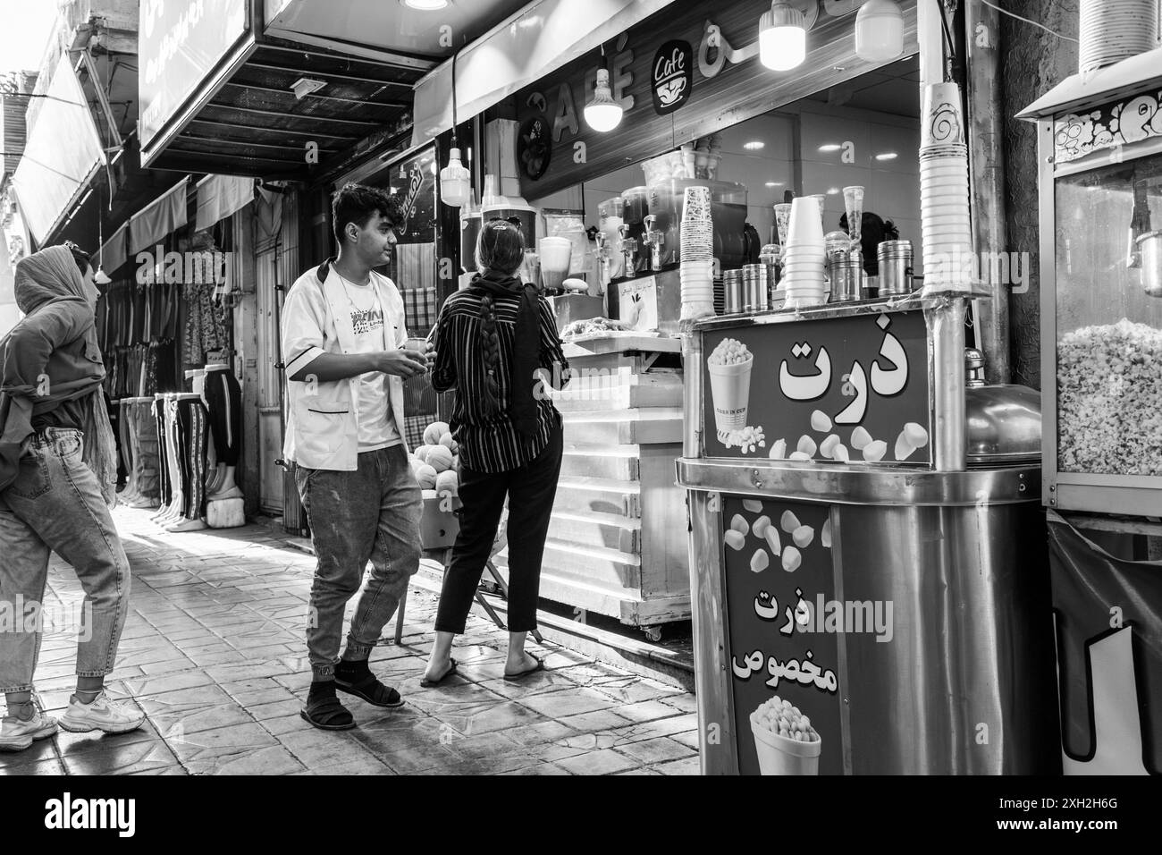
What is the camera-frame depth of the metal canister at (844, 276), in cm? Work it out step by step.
Edge pixels: (846, 251), (846, 302)
Physical span across the line of sight: about 17.9 cm
Span in the image = 302 - 251 = 51 px
Focal length: about 940 px
Depth = focal length * physical span / span in the image = 940 * 17.9 / 51 = 329.9 cm
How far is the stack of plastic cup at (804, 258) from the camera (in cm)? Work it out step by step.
Edge pixels: (803, 196), (801, 308)
Physical span across the line of sight: about 34.7 cm
Span in the image = sqrt((803 - 801)^2 + (308 - 196)^2) = 112 px
Depth = focal length * physical span / span in the image = 940 * 34.7 / 112 = 291.2 cm
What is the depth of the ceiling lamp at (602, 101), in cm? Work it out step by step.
Edge pixels: (596, 70), (617, 126)
Physical span across the line of sight: about 37.0 cm
Span in the image = sqrt((617 - 596)^2 + (126 - 70)^2) = 60 px
Depth = focal length * physical span / span in the image = 940 * 37.0 / 60 = 579.7 cm
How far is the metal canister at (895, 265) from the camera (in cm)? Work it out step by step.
Edge pixels: (895, 240), (896, 296)
Physical span across the line of sight: about 19.1 cm
Span in the image = sqrt((896 - 895)^2 + (296 - 240)^2) = 56 px
Depth = focal length * physical span / span in the image = 940 * 19.1 / 56 = 320.6 cm
